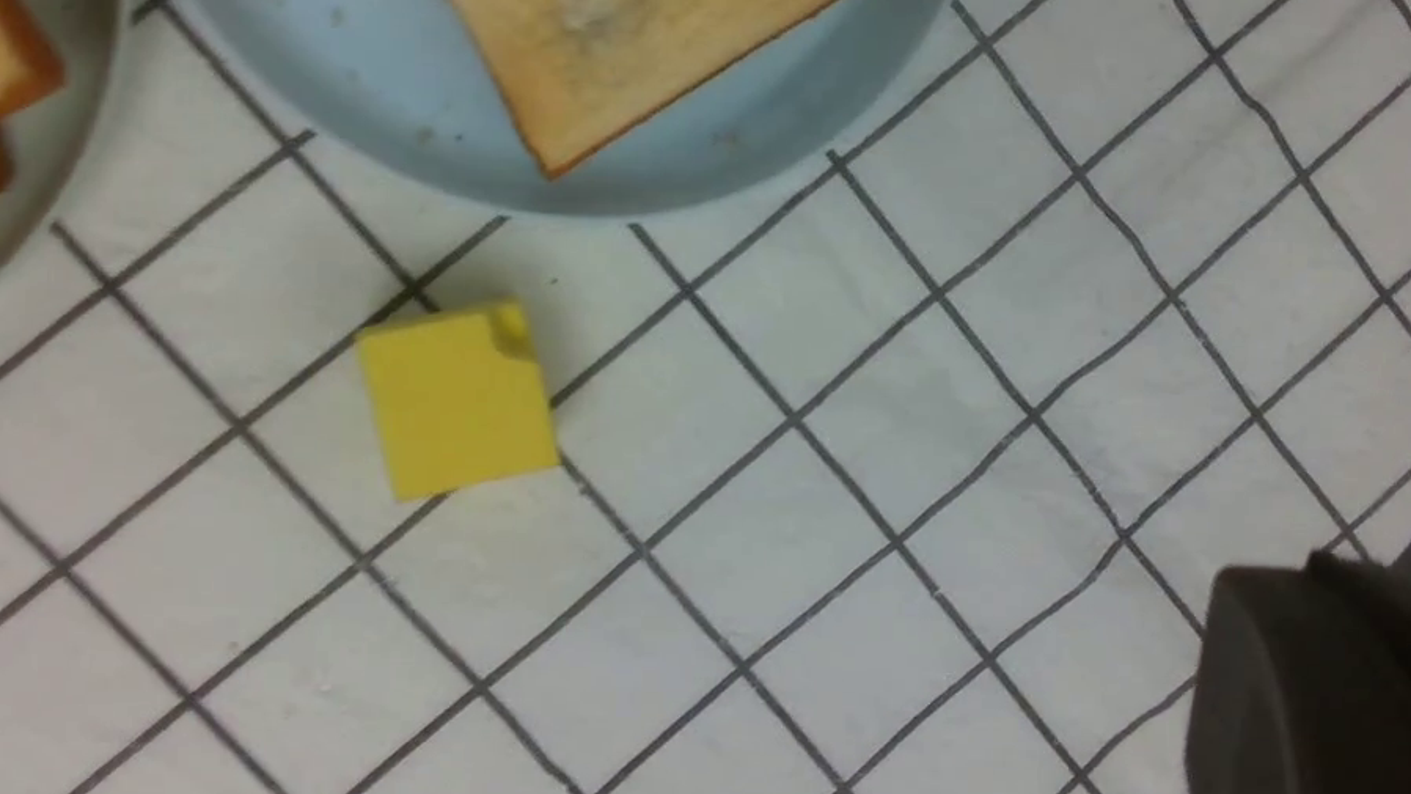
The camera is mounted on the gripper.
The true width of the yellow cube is 35 millimetres.
